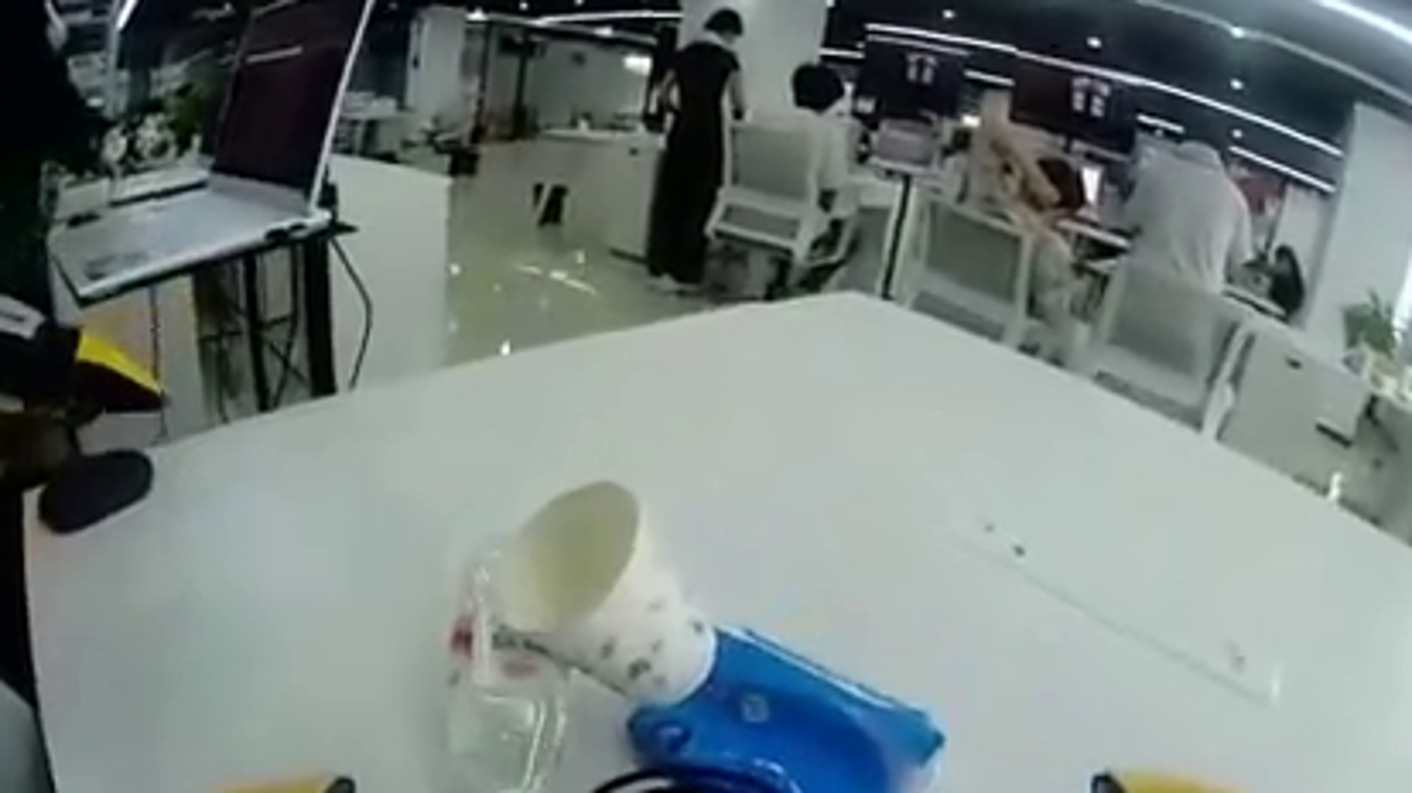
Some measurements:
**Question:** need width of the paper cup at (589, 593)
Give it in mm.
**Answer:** 58

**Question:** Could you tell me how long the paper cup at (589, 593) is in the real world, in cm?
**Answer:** 9.2

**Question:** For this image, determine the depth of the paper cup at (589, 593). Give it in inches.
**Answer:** 10.2

